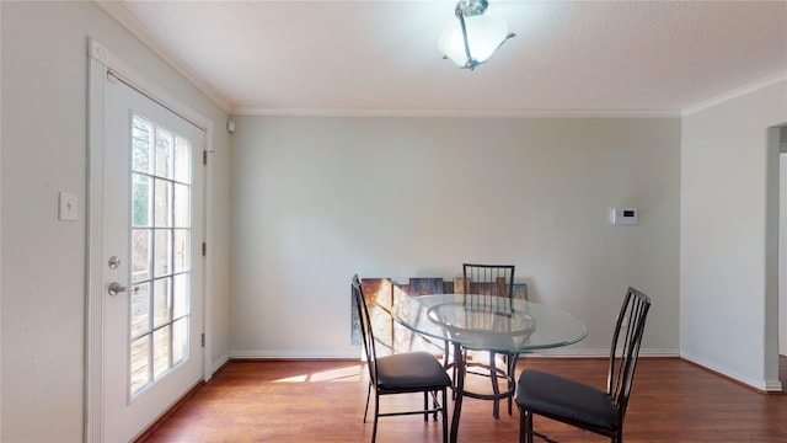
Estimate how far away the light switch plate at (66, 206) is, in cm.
135.6
